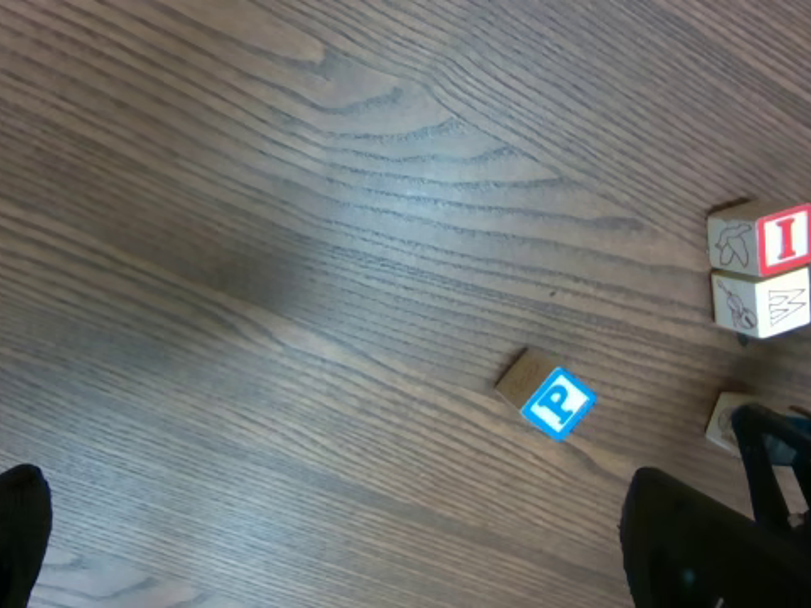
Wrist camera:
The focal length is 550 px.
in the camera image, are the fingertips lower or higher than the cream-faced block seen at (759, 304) lower
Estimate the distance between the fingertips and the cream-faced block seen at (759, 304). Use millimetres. 284
